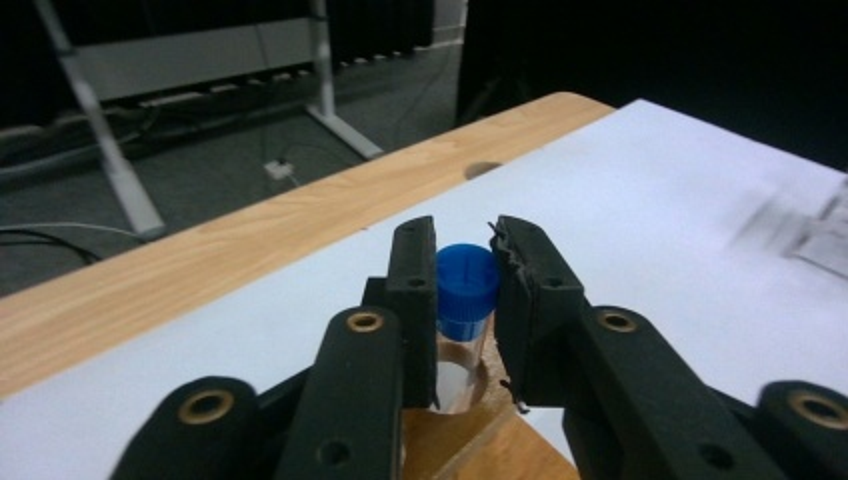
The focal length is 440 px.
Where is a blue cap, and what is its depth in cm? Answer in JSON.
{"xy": [467, 269], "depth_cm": 9.6}
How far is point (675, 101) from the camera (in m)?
0.983
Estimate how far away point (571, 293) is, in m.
0.074
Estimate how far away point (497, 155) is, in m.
0.429
